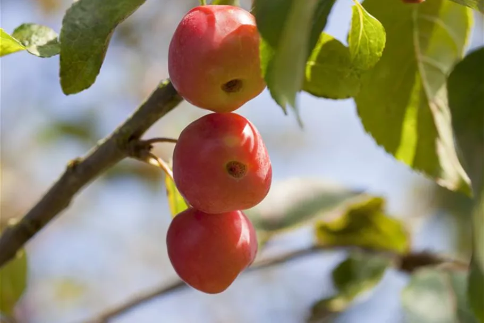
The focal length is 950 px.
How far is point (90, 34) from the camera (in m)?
0.26
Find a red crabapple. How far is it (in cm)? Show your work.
Position in the image: (215, 57)
Edge pixels: (211, 5), (221, 112)
Size in the image = sqrt((221 - 211)^2 + (112 - 5)^2) = 107 px
Physical size ≈ 2.9 cm
Distance from the camera = focal length * physical size / size in the image = 950 * 2.9 / 107 = 25.7 cm
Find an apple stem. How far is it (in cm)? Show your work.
Position in the image: (160, 140)
Edge pixels: (143, 141), (177, 139)
Size in the image = sqrt((177 - 143)^2 + (141 - 139)^2) = 34 px
Physical size ≈ 1.1 cm
Distance from the camera = focal length * physical size / size in the image = 950 * 1.1 / 34 = 30.7 cm
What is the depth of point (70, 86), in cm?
27.2
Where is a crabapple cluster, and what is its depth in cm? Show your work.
Position in the image: (217, 146)
Edge pixels: (215, 292), (219, 5)
Size in the image = sqrt((219 - 215)^2 + (292 - 5)^2) = 287 px
Physical size ≈ 8.2 cm
Distance from the camera = focal length * physical size / size in the image = 950 * 8.2 / 287 = 27.1 cm
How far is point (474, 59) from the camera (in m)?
0.33
